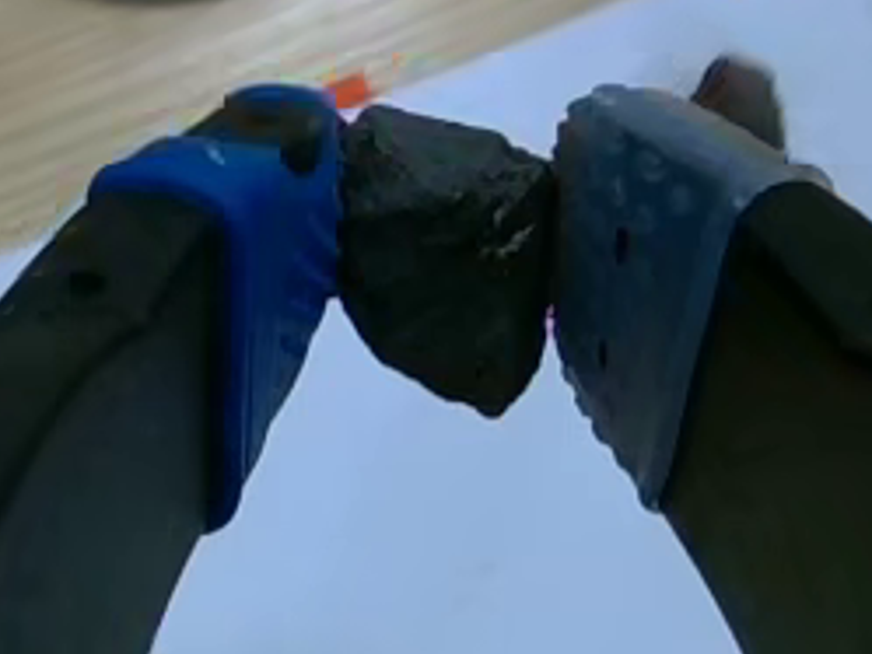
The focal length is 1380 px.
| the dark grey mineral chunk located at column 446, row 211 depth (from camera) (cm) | 14.1 |
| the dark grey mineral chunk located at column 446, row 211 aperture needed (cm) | 2.2 |
